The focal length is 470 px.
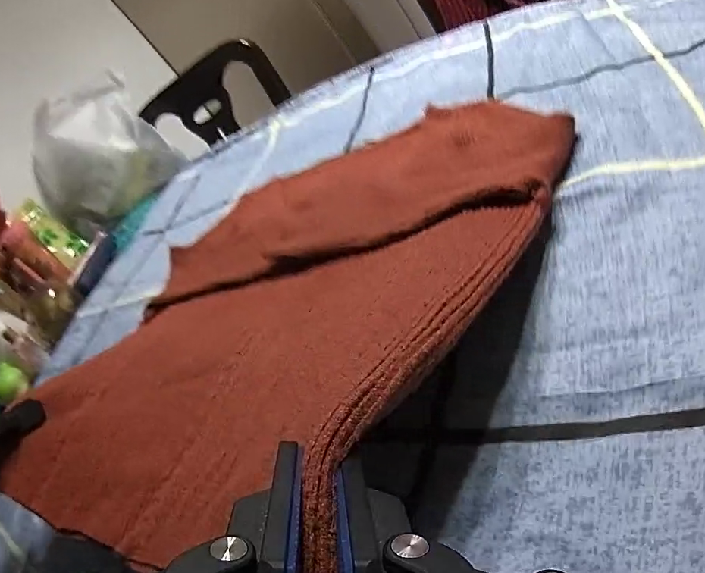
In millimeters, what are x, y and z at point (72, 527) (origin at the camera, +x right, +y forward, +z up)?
(-149, 192, -127)

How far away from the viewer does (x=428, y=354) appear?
0.15m

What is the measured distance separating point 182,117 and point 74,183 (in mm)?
298

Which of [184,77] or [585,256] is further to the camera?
[184,77]

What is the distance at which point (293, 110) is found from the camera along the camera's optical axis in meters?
0.65

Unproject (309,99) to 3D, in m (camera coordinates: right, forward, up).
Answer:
(-0.057, 0.640, 0.273)

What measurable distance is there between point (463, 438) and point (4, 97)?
4.256 ft

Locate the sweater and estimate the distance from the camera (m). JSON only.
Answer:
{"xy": [283, 331], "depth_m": 0.273}

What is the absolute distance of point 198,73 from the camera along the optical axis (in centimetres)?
94.2

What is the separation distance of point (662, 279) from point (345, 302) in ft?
0.55

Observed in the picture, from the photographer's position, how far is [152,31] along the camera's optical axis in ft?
4.05

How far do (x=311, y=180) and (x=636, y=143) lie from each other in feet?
0.96

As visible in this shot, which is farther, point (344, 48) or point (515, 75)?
point (344, 48)

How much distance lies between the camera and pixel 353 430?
0.414ft

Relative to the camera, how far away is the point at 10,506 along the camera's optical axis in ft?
1.11

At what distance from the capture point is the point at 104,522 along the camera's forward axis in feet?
0.62

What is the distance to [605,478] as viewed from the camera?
0.442ft

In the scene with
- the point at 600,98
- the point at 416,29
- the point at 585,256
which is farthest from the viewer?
the point at 416,29
